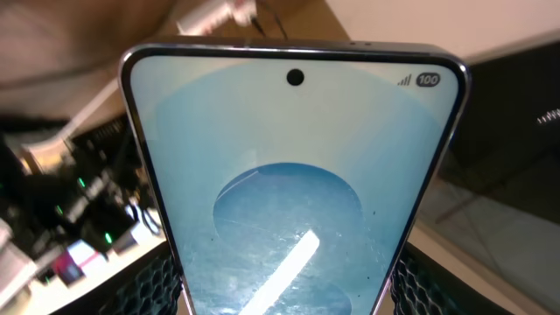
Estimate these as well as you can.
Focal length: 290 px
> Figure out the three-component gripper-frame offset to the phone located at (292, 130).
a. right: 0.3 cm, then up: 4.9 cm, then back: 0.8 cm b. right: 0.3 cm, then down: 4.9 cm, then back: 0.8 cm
a
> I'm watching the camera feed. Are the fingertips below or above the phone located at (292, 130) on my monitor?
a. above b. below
b
